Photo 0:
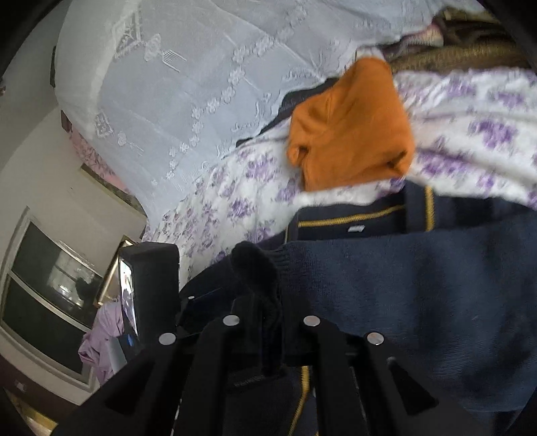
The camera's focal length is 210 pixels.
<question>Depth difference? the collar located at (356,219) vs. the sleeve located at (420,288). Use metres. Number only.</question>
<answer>0.082</answer>
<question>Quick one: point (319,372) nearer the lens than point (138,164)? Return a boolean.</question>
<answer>true</answer>
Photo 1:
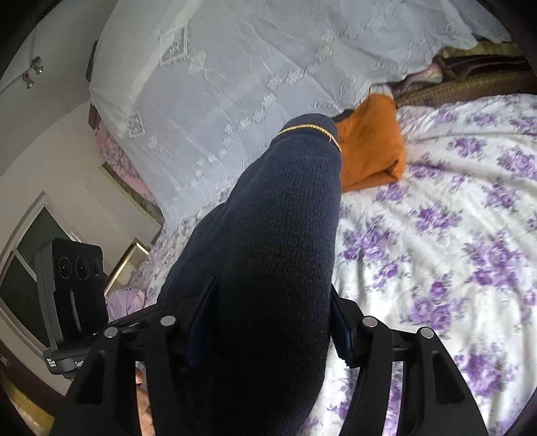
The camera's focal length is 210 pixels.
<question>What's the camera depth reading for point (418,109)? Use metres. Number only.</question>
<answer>0.273</answer>
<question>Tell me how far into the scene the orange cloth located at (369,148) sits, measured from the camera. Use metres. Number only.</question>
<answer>0.261</answer>
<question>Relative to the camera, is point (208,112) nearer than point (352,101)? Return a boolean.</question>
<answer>false</answer>
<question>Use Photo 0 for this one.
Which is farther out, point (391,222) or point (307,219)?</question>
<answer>point (307,219)</answer>
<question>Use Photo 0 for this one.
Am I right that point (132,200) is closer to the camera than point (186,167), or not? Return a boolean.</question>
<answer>false</answer>
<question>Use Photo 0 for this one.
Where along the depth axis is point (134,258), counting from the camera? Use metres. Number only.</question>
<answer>0.095</answer>
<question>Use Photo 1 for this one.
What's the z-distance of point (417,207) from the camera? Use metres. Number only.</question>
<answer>0.207</answer>
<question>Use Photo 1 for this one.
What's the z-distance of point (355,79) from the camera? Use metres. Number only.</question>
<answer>0.385</answer>
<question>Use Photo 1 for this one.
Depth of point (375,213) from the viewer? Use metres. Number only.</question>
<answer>0.248</answer>
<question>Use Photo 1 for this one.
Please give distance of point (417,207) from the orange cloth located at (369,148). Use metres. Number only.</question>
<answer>0.112</answer>
